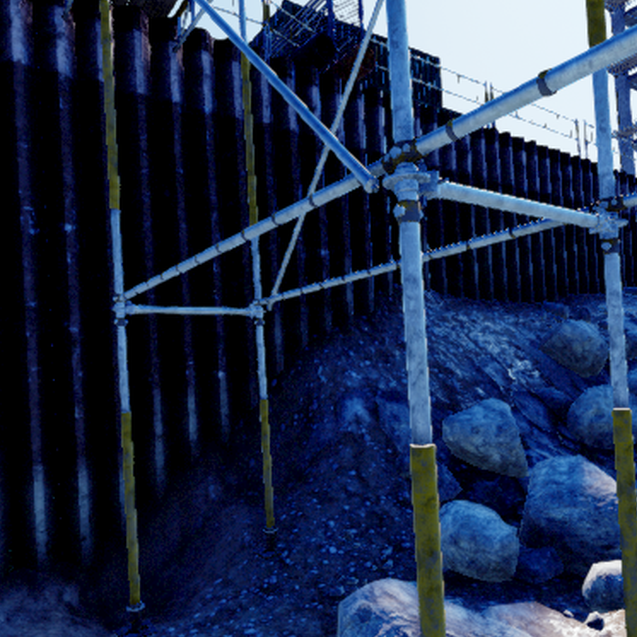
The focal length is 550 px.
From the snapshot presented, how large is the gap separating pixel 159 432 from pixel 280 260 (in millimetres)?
3409

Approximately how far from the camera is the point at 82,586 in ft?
21.4

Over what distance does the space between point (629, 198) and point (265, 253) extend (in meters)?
6.62

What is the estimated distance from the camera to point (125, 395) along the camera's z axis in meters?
5.28

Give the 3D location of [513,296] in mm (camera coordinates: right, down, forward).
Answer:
(4539, -477, 12578)

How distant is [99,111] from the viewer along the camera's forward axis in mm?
7715

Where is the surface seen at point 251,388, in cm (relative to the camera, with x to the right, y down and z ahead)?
(-102, 112, 848)

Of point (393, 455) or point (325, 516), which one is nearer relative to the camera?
point (325, 516)

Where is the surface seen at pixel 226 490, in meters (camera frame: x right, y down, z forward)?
(-1.26, 2.41, 7.45)

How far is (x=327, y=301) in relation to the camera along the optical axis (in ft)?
31.1

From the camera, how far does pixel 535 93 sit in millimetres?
1628

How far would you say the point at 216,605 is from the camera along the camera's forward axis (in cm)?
532

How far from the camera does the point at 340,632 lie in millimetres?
3138

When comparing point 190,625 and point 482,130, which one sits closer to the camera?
point 190,625

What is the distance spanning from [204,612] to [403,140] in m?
5.04

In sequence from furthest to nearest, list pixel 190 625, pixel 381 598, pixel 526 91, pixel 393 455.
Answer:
pixel 393 455 → pixel 190 625 → pixel 381 598 → pixel 526 91

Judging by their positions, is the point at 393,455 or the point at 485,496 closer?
the point at 485,496

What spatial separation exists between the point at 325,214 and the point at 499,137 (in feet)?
18.8

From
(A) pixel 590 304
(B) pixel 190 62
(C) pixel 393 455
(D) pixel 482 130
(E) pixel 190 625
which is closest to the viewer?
(E) pixel 190 625

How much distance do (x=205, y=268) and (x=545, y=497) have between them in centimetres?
566

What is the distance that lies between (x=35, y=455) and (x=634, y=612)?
21.4 ft

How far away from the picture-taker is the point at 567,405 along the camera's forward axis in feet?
27.8

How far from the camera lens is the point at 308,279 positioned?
31.1 ft
